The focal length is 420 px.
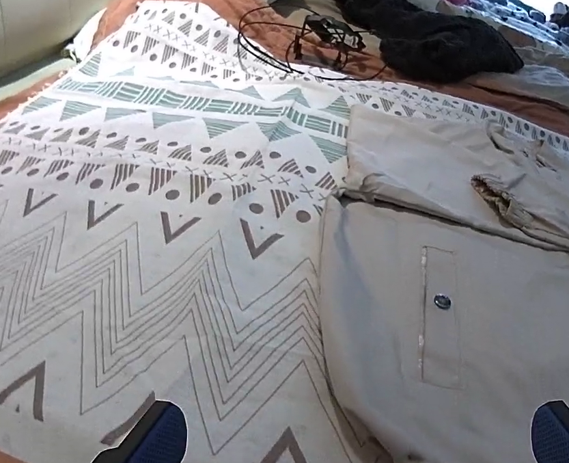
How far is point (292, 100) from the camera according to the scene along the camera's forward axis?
684mm

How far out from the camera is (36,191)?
0.392 metres

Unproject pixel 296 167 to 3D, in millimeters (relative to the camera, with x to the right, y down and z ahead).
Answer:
(12, -75, 488)

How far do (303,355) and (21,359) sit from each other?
19.4cm

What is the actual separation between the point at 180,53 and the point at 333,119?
364 mm

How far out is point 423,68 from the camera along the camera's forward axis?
91.6 cm

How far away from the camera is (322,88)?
0.735 meters

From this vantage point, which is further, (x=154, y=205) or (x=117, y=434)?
(x=154, y=205)

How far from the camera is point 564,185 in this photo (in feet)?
2.022

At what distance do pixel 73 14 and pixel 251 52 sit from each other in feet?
1.574

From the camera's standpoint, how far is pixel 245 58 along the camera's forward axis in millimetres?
823

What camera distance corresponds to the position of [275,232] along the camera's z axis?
1.232 ft

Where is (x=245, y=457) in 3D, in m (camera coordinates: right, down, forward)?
(-0.025, 0.119, 0.201)

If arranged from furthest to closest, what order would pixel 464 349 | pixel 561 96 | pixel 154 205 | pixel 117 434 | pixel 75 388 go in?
pixel 561 96
pixel 154 205
pixel 464 349
pixel 75 388
pixel 117 434

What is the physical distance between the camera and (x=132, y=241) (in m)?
0.347

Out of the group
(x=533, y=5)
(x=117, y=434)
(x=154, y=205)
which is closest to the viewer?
(x=117, y=434)

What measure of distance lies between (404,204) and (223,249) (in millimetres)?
217

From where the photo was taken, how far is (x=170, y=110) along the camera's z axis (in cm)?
61.9

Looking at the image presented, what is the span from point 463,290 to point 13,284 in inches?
14.97

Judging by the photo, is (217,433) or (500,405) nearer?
(217,433)

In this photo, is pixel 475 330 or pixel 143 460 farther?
pixel 475 330

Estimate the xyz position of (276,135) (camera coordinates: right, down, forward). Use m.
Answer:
(-0.012, -0.129, 0.555)

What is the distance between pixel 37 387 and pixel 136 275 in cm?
12.1
